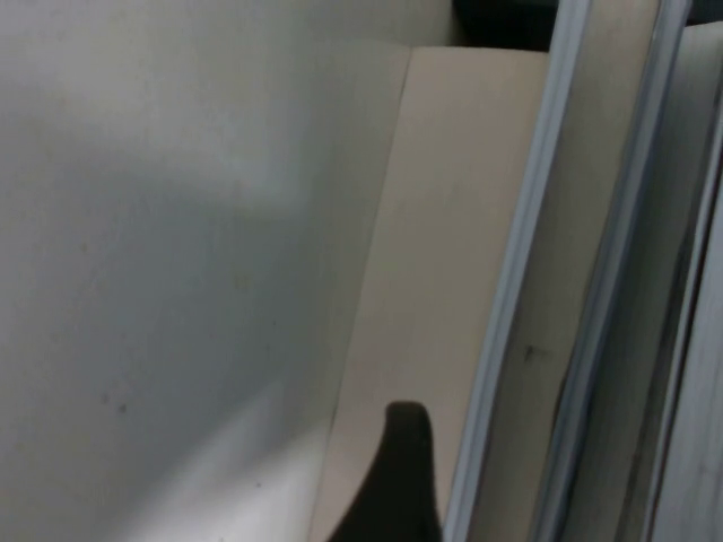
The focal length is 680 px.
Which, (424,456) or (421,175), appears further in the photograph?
(421,175)

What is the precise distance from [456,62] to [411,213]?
37mm

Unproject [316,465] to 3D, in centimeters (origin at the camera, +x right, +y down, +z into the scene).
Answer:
(-1.0, 4.5, 16.6)

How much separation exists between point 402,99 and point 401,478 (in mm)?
108

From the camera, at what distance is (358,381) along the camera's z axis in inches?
6.64

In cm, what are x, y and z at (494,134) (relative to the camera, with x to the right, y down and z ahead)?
(3.1, -3.3, 15.5)

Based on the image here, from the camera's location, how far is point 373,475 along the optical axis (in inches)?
3.38

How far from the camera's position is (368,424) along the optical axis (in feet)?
0.55

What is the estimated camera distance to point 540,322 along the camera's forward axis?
0.15 m

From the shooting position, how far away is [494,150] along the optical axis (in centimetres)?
15.5

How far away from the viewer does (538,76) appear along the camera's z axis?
0.15 meters

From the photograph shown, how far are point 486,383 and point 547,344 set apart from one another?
0.051 feet

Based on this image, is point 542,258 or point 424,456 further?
point 542,258

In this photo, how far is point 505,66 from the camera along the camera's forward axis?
155mm

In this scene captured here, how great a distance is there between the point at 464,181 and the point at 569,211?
0.03 m

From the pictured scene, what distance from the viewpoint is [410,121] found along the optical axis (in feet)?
0.55

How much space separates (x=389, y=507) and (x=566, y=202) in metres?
0.09

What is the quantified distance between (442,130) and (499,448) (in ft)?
0.24

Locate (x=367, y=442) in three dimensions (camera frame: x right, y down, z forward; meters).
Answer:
(0.003, 0.040, 0.166)

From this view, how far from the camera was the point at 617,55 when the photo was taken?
141mm

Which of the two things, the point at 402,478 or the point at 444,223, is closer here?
the point at 402,478
